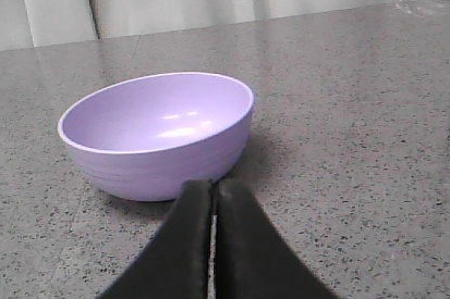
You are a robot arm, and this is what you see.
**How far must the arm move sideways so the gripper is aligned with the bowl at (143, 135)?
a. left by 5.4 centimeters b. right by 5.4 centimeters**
a

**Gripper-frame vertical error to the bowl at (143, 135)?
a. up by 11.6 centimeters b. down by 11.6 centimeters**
b

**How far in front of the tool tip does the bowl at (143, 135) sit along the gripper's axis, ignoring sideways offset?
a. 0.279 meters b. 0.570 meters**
a

